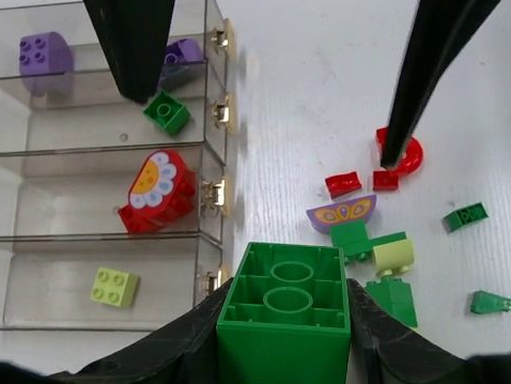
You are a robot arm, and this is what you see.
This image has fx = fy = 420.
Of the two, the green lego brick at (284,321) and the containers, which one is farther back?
The containers.
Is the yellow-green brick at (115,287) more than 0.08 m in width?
No.
